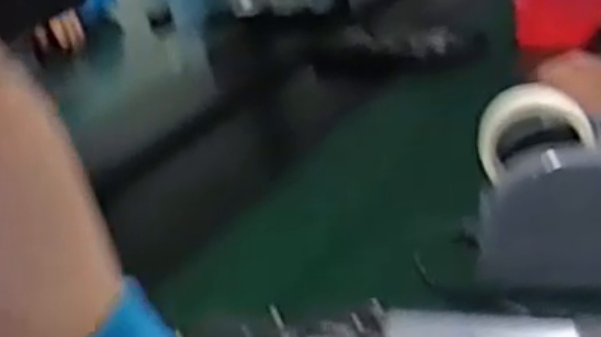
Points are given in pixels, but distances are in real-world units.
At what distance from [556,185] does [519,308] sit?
4.38 inches

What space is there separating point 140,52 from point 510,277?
1335 millimetres

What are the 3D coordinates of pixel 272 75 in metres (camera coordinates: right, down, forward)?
(-0.052, -0.173, 1.825)

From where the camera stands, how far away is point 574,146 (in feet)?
2.79

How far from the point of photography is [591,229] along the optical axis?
2.768 feet

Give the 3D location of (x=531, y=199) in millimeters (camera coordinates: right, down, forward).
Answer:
(203, 27, 858)

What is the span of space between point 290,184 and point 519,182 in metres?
0.48

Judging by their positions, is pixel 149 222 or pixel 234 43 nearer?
pixel 149 222

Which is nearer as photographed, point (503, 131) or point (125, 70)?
point (503, 131)

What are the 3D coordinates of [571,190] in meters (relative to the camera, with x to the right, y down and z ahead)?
(0.235, 0.019, 0.848)

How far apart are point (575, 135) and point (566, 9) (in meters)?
0.76

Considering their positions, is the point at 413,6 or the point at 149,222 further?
the point at 413,6

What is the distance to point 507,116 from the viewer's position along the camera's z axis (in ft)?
2.81

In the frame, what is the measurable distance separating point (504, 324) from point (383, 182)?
53.3cm

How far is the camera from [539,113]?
2.798 ft

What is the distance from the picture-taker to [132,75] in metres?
2.07

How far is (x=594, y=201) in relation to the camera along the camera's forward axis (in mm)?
842

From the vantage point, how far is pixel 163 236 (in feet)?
4.58

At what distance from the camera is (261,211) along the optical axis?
1.22 metres

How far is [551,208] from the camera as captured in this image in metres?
0.85

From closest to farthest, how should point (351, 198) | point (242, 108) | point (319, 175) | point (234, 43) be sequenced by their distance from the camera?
point (351, 198), point (319, 175), point (242, 108), point (234, 43)

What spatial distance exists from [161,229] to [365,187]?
1.131 feet

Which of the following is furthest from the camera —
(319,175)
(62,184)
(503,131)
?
(319,175)
